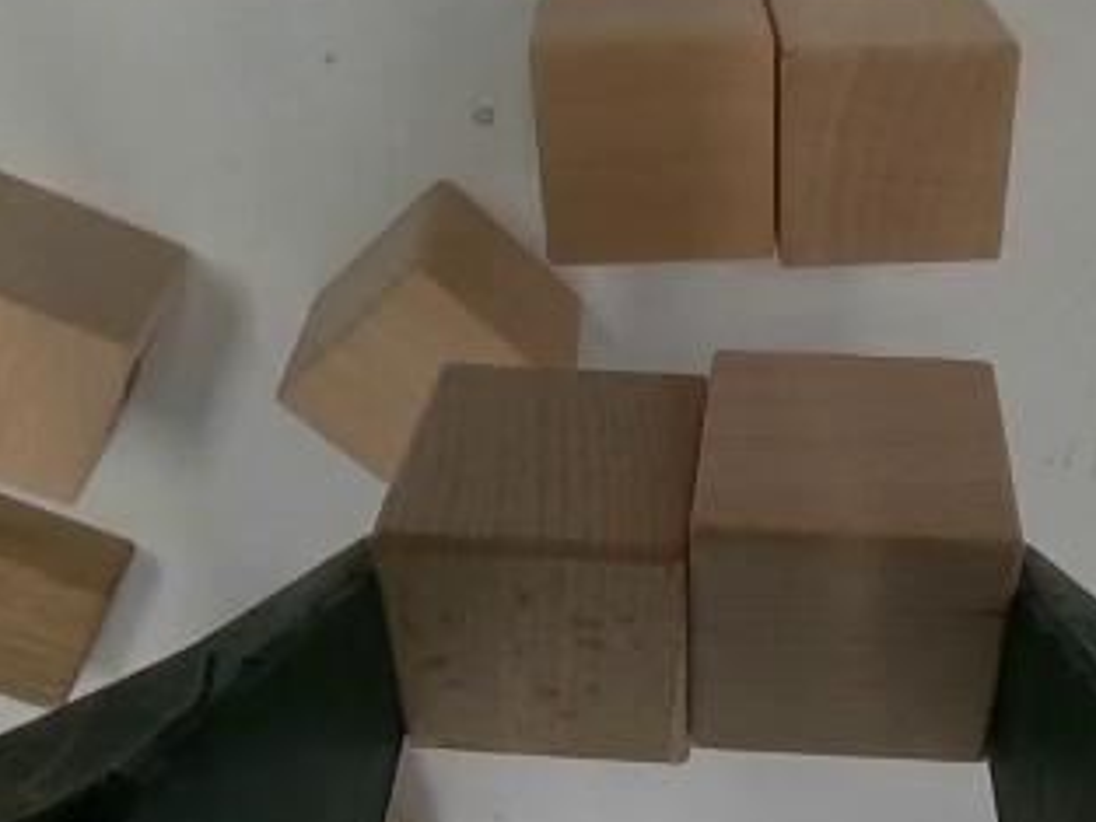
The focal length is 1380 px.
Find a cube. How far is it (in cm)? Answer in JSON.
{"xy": [852, 487], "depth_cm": 13.1}
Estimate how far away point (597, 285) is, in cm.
21.6
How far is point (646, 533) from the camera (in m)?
0.13
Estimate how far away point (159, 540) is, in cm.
23.5
